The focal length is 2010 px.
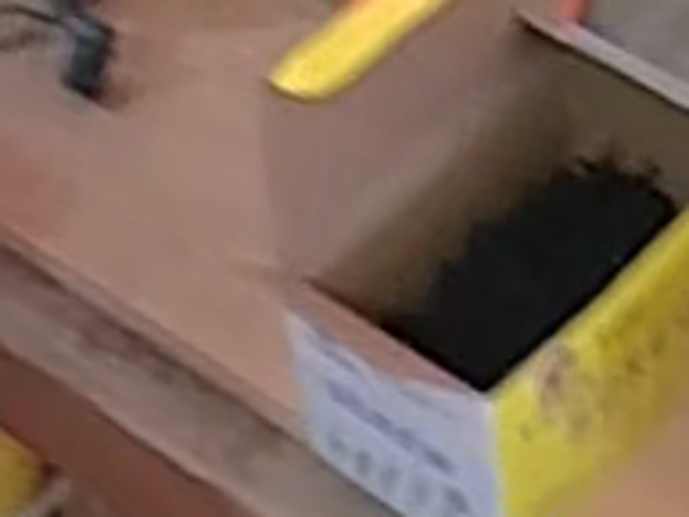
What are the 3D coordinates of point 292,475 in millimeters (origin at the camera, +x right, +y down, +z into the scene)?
(-18, 77, 712)

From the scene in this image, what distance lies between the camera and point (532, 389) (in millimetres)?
598

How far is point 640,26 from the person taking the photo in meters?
0.848

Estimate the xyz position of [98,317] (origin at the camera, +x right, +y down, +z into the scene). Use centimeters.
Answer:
(-9.3, 2.2, 76.5)

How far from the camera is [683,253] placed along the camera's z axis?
628 mm

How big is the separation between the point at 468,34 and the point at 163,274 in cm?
17.9

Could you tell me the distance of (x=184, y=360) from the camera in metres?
0.745

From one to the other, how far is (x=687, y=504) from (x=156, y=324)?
211mm

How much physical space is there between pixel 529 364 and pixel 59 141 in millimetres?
285

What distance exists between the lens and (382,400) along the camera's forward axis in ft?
2.086

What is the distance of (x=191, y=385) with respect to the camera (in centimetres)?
74.3

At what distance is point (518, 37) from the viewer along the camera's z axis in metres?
0.654

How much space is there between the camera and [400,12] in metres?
0.567

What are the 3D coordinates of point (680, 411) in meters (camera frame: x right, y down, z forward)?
(0.114, 0.052, 0.679)

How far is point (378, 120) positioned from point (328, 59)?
7.8 centimetres

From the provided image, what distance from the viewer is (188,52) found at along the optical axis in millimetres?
822

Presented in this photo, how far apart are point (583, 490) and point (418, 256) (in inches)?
3.82

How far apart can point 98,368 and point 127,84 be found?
0.403 ft
